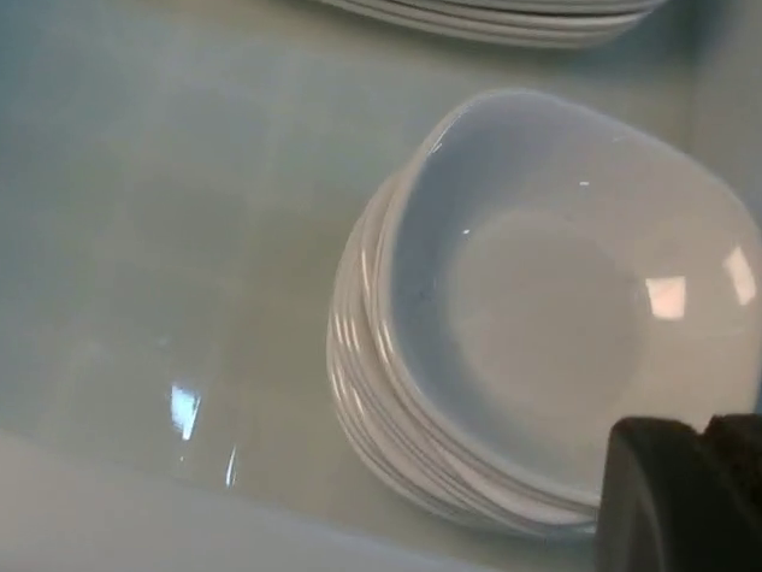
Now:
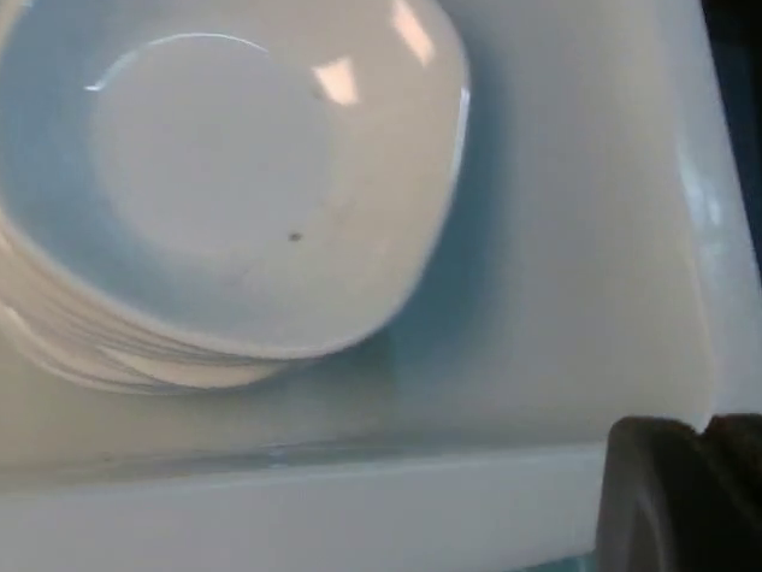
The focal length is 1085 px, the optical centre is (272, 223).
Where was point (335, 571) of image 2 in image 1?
out of view
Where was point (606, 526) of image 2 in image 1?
on the gripper
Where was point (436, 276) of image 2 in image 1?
hidden
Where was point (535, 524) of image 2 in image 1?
out of view
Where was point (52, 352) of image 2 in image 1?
[382, 446]
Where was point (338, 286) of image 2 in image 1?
hidden
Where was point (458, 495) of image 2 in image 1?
out of view
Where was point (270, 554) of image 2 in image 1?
out of view
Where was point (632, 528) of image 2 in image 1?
on the gripper
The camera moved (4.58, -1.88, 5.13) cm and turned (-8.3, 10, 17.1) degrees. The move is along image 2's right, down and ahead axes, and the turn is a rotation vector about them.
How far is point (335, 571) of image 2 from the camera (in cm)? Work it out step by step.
Same point in image 1: out of view, so can't triangulate
Estimated depth ≈ 21.0 cm
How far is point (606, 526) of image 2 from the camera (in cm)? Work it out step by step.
Same point in image 1: it moves with the camera, so can't triangulate
Estimated depth ≈ 11.5 cm
